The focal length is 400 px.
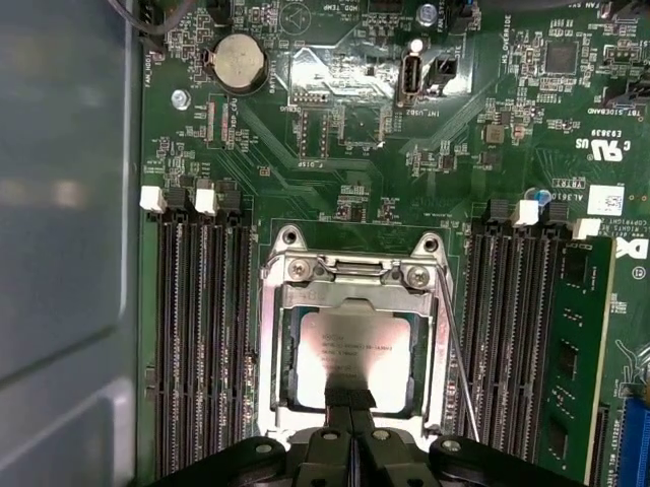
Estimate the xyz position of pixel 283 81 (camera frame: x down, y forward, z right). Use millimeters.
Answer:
(-66, 157, -16)

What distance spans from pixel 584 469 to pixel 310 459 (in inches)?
3.85

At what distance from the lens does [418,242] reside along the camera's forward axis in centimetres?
15.8

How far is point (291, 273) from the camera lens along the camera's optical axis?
0.157 meters

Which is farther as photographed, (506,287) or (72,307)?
(506,287)

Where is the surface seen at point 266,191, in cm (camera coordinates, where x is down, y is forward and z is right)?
(-2.3, 16.1, -2.3)

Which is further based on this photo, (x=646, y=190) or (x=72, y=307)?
(x=646, y=190)

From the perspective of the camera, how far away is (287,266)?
157 millimetres

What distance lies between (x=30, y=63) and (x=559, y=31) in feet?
0.582

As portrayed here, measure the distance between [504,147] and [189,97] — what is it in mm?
125

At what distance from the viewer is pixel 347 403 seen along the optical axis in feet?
0.472

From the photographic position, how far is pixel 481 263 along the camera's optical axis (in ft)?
0.514

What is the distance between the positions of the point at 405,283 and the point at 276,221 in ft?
0.185

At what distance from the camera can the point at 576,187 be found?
0.509ft

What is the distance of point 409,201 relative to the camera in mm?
159

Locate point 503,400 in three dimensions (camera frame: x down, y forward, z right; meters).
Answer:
(0.061, 0.160, 0.072)

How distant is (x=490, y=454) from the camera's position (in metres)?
0.102

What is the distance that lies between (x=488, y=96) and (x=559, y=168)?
1.55 inches

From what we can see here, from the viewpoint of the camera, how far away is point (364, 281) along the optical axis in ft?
0.511

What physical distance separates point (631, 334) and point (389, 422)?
10.3 centimetres

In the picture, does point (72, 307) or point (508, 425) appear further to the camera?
point (508, 425)
